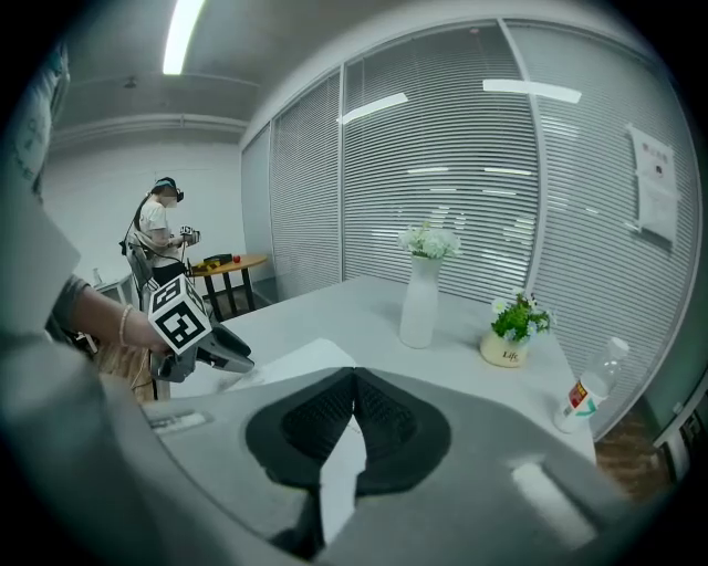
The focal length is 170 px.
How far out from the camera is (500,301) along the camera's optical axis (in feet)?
0.974

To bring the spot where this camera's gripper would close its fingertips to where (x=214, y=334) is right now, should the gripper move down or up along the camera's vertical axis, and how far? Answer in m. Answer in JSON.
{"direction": "down", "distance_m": 0.032}

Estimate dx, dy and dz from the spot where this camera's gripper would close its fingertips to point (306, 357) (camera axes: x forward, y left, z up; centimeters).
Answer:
(27.0, 11.2, -12.8)

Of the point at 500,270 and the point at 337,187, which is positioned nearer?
the point at 500,270

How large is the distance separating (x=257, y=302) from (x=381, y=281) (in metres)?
2.172

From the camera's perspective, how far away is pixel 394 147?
770mm

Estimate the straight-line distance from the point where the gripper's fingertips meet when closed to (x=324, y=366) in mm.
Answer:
287

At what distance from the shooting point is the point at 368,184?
36.56 inches

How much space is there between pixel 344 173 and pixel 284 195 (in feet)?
2.589

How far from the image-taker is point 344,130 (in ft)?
2.991

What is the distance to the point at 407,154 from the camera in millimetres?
741

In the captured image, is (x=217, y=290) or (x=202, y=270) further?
(x=217, y=290)

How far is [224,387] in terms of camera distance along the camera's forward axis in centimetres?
25.6

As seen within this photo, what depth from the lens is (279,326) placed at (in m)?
0.497

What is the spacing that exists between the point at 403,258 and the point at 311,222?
2.738 ft

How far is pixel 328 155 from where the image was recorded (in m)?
1.044

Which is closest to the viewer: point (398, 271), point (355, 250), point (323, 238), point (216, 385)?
point (216, 385)

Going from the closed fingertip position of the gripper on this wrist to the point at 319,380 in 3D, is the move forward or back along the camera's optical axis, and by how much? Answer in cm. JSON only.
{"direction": "back", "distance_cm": 2.2}

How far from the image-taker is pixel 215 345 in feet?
0.690

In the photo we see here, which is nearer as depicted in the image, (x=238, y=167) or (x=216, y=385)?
(x=216, y=385)

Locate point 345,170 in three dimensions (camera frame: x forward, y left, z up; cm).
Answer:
(99.6, 7.0, 75.4)

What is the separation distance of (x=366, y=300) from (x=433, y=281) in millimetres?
381

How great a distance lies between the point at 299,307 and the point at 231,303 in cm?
190.3

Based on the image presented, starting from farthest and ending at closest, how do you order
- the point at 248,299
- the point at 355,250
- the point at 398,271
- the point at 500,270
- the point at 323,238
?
the point at 248,299, the point at 323,238, the point at 355,250, the point at 398,271, the point at 500,270

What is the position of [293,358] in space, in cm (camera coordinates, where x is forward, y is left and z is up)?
(37.0, 15.1, -18.3)

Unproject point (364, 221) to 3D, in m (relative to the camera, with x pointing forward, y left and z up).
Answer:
(1.018, -0.053, 0.389)

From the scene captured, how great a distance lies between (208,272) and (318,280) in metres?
1.028
